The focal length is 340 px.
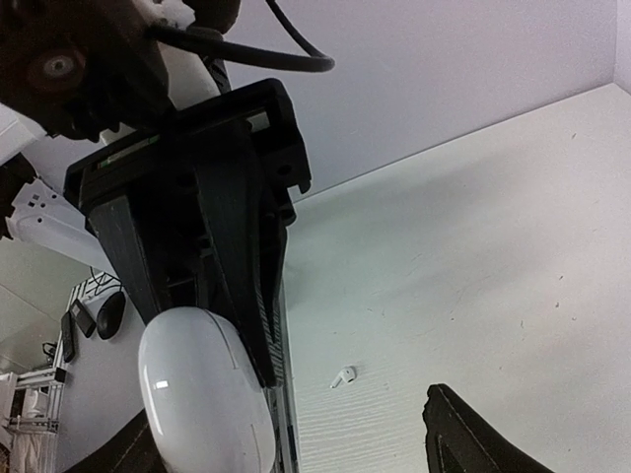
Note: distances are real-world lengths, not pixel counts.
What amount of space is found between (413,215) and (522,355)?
0.239 m

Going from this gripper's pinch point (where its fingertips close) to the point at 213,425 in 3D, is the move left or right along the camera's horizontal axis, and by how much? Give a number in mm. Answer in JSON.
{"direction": "left", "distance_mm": 21}

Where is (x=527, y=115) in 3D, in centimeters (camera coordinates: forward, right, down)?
(46.9, 37.3, -20.7)

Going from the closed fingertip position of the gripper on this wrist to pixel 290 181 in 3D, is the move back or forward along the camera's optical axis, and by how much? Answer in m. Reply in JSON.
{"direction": "forward", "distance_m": 0.056}

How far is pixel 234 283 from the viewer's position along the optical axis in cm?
10.0

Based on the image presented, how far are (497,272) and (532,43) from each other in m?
0.365

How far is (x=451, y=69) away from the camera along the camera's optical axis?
422mm

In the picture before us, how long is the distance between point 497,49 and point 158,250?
20.58 inches

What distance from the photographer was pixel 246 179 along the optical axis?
108mm

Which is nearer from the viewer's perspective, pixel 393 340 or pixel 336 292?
pixel 393 340

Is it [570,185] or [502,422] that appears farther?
[570,185]

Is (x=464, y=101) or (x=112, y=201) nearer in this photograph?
(x=112, y=201)

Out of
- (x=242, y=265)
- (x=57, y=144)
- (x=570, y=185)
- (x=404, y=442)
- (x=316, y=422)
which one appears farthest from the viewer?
(x=57, y=144)

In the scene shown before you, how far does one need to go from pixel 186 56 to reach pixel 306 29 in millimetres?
333

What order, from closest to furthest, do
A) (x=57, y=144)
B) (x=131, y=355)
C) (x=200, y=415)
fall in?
(x=200, y=415), (x=57, y=144), (x=131, y=355)

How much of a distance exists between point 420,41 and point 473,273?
311 millimetres

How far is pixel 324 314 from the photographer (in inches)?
16.77

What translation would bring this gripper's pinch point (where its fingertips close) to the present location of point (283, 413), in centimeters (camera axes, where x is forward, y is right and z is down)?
(27.3, -2.9, 15.8)

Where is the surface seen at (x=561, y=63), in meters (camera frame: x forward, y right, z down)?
(0.409, 0.426, -0.293)

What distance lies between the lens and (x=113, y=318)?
571mm

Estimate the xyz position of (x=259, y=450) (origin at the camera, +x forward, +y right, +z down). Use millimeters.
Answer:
(73, -12, 54)

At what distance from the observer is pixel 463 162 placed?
0.474m

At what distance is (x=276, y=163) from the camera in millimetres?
136

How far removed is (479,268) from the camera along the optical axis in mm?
370

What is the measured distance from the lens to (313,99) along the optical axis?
0.442 m

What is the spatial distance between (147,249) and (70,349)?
0.723m

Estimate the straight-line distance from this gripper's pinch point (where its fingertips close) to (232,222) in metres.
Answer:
0.062
